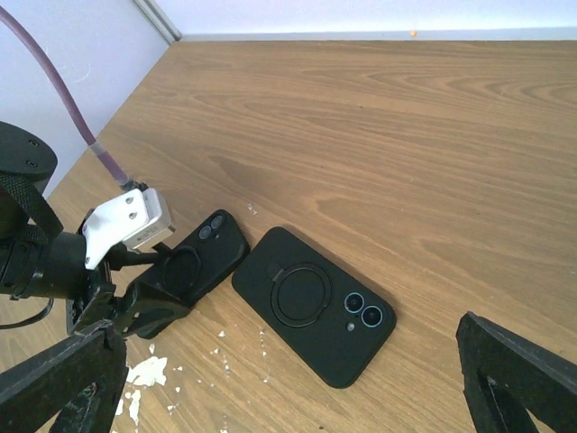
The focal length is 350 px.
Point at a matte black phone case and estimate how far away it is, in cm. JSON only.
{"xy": [337, 352], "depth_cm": 26.4}
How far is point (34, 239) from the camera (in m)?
0.266
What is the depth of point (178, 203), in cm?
45.4
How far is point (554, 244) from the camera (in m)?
0.240
